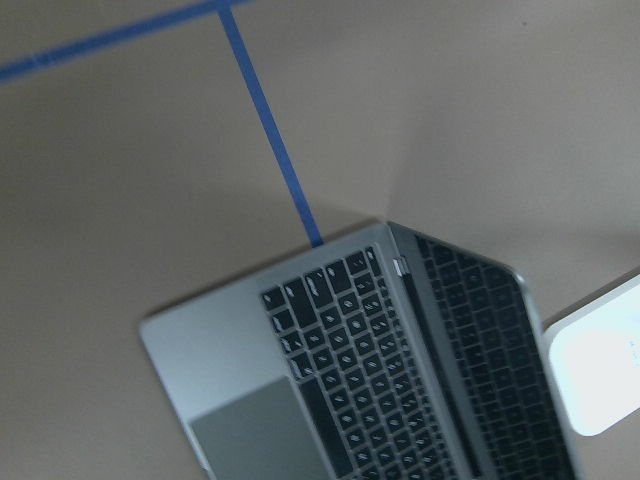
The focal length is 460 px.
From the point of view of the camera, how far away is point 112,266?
346mm

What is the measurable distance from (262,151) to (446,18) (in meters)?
0.19

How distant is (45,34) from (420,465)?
45.6cm

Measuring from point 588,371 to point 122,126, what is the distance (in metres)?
0.47

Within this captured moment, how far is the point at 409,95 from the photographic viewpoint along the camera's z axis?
1.278ft

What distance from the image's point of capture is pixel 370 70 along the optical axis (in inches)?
14.95

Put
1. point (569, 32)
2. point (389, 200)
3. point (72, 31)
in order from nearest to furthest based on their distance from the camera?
point (72, 31)
point (389, 200)
point (569, 32)

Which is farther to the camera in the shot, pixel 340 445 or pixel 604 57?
pixel 604 57

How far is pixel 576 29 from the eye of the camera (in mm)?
421

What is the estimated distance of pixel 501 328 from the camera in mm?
282

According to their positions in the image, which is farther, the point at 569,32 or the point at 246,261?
the point at 569,32

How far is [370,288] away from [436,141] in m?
0.14

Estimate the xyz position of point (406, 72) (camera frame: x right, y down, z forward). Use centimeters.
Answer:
(7.2, -14.1, 38.7)

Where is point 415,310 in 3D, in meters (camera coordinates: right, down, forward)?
(0.083, 0.059, 0.402)

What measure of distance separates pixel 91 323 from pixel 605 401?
475 mm

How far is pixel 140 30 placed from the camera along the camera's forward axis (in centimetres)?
33.7

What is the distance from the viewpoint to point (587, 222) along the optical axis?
1.448ft

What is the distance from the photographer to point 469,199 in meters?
0.41

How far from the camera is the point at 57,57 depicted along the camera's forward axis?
1.068 feet

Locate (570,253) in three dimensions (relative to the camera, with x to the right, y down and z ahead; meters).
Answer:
(0.238, 0.011, 0.440)

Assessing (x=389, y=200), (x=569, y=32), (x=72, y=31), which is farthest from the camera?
(x=569, y=32)

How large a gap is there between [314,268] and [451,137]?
0.16m

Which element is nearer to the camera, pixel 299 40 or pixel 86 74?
pixel 86 74
